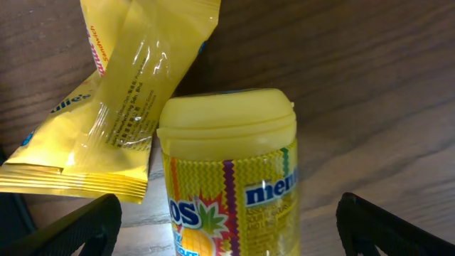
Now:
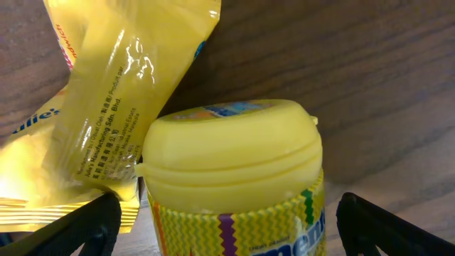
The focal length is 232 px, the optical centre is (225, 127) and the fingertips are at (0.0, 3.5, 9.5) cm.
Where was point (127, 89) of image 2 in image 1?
[148, 75]
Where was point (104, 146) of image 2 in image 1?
[128, 120]
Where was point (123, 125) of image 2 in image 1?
[143, 104]
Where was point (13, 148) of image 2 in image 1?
[54, 122]
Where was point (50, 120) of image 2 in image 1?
[82, 102]
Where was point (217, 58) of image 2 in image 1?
[216, 55]
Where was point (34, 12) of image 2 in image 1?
[63, 10]
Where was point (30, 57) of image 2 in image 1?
[57, 47]
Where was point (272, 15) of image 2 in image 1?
[261, 22]
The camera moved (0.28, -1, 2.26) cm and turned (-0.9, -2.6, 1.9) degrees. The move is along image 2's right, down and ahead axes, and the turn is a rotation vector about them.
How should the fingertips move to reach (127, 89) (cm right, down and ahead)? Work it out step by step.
Same point in image 1: (148, 75)
Lens distortion: small
Corrected for the turn = (148, 75) rotated by (0.9, 2.6, -1.9) degrees = (158, 74)
Parallax in x = 158 − 127 = 31 px
Pixels from centre = 158 − 225 = -67 px
Depth = (focal length × move right − pixels from centre × move ahead) / parallax = (232 × 0.28 − (-67) × 2.26) / 31 = (64.96 − (-151.42)) / 31 = 216.38 / 31 = 7.0 cm
Right of the camera = (x − centre x) × depth / focal length = (127 − 225) × 7.0 / 232 = -3.0 cm
Down from the camera = (y − centre y) × depth / focal length = (89 − 127) × 7.0 / 232 = -1.1 cm
From the fingertips = (right, down, depth) − fingertips = (-3.0, -1.1, 7.0) − (0.0, 3.5, 9.5) = (-3.0, -4.6, -2.5) cm
Would closing now pinch that exact spot? no
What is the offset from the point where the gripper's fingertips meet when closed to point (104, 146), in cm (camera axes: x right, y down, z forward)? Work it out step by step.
Same point in image 1: (128, 120)
Lens distortion: small
Corrected for the turn = (128, 120) rotated by (0.9, 2.6, -1.9) degrees = (140, 119)
Parallax in x = 140 − 104 = 36 px
Pixels from centre = 140 − 225 = -85 px
Depth = (focal length × move right − pixels from centre × move ahead) / parallax = (232 × 0.28 − (-85) × 2.26) / 36 = (64.96 − (-192.1)) / 36 = 257.06 / 36 = 7.1 cm
Right of the camera = (x − centre x) × depth / focal length = (104 − 225) × 7.1 / 232 = -3.7 cm
Down from the camera = (y − centre y) × depth / focal length = (146 − 127) × 7.1 / 232 = 0.6 cm
From the fingertips = (right, down, depth) − fingertips = (-3.7, 0.6, 7.1) − (0.0, 3.5, 9.5) = (-3.7, -2.9, -2.4) cm
Would closing now pinch that exact spot? no
